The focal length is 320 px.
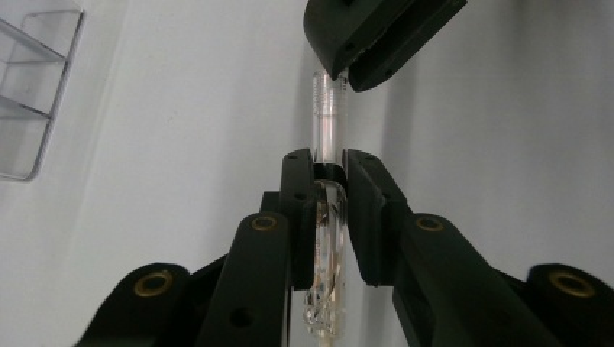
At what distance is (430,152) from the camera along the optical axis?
0.472ft

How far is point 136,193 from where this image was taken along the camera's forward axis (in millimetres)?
177

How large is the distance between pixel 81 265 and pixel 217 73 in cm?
13.3

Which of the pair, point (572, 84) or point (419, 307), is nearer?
point (419, 307)

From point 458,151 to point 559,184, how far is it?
4.1 centimetres

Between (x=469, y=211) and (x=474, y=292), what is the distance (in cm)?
9.1

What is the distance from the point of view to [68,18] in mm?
222

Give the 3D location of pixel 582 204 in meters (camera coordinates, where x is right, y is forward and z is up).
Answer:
(0.110, 0.125, -0.012)

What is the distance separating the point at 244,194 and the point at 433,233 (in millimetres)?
109

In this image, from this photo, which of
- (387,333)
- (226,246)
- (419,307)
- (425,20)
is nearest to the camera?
(419,307)

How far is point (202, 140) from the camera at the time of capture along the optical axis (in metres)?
0.17

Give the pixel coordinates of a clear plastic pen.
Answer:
[327, 130]

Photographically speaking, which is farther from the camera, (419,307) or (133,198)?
(133,198)

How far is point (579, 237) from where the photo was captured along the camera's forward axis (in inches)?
4.82

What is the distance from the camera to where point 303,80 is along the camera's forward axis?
0.553 ft

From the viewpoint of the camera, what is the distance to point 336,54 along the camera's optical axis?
0.09 metres

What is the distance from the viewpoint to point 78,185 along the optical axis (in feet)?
0.62

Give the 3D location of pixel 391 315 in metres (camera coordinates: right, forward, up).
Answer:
(0.036, 0.132, -0.060)
